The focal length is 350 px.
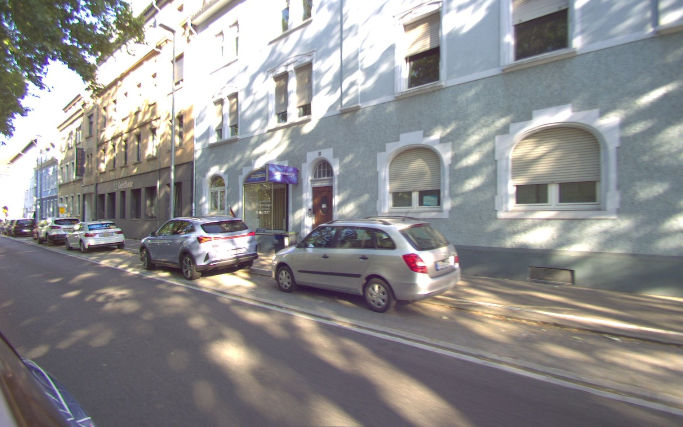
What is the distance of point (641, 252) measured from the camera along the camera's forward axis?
675 cm

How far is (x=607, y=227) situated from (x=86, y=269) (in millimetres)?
14142

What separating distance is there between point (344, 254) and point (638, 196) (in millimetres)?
5778

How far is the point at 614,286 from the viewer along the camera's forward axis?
697 cm

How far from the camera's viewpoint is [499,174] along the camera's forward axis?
848 centimetres

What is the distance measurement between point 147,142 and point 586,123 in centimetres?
2329

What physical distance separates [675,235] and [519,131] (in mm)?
3426

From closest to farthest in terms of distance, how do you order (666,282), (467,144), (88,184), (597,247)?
(666,282) → (597,247) → (467,144) → (88,184)

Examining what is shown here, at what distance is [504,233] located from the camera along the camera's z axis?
8.39 meters

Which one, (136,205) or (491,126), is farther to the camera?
(136,205)

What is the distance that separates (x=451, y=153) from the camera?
9295 millimetres

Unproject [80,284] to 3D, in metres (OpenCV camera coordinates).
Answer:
(-6.07, 1.67, 8.41)

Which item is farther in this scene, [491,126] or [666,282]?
[491,126]

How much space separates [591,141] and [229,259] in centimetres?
869

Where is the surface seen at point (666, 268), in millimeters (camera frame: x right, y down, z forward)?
(6035, 995, 6489)

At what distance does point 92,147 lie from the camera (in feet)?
100

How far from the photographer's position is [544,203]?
804cm

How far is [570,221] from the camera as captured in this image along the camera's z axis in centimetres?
756

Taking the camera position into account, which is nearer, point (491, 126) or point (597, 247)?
point (597, 247)

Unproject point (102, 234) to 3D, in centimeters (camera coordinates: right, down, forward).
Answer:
(-1086, 102, 1652)

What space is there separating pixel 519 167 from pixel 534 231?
1.50 metres

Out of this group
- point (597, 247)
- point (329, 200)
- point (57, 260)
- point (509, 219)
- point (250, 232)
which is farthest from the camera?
point (57, 260)

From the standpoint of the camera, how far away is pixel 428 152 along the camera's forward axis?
9903mm
